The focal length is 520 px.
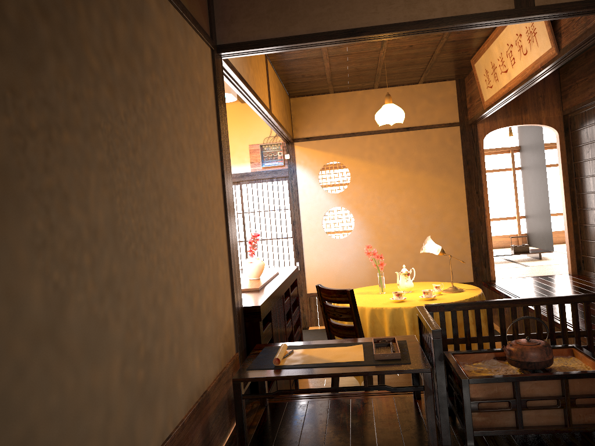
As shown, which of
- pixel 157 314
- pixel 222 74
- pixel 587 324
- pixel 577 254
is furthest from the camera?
pixel 577 254

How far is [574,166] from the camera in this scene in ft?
21.0

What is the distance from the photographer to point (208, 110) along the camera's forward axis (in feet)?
8.87

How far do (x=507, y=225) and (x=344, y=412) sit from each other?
43.6 feet

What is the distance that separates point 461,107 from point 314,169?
2029 mm

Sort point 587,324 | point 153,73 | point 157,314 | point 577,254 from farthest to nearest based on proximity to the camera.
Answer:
point 577,254 > point 587,324 > point 153,73 > point 157,314

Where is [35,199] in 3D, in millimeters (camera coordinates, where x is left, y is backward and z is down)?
(586, -1150, -19)

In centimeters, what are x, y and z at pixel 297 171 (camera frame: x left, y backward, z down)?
(0, -681, -49)

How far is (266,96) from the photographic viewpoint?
479 cm

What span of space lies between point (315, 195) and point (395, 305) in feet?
9.41

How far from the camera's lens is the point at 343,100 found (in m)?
6.75

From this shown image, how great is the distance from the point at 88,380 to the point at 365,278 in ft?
18.4

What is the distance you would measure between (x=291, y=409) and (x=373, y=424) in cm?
49

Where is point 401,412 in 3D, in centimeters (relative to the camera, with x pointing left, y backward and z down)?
(-53, -261, 104)

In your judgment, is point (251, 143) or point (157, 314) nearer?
point (157, 314)

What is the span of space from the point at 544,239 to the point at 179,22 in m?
9.03

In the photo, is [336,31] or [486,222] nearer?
[336,31]

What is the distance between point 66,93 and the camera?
1.32 m

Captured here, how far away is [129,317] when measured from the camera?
5.14 feet

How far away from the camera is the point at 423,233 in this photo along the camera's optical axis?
663 centimetres

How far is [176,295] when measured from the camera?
1.99m

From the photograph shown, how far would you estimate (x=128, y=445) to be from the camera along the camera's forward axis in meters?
1.49

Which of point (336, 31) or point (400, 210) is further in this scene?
point (400, 210)
